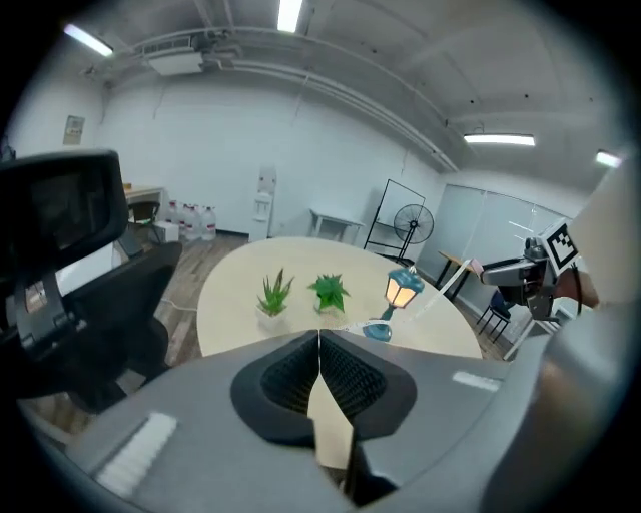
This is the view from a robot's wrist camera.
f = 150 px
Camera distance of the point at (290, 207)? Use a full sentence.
The camera depth at the point at (290, 207) is 263 cm.
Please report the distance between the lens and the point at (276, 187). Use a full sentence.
In camera coordinates, the point at (276, 187) has a depth of 242 cm.
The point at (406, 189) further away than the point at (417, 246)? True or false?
false
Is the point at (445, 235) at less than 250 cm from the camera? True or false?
false
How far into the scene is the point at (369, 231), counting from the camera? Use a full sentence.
In this image, the depth of the point at (369, 231) is roughly 328 cm.
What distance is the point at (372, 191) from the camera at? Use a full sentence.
Looking through the camera, the point at (372, 191) is about 293 cm away.
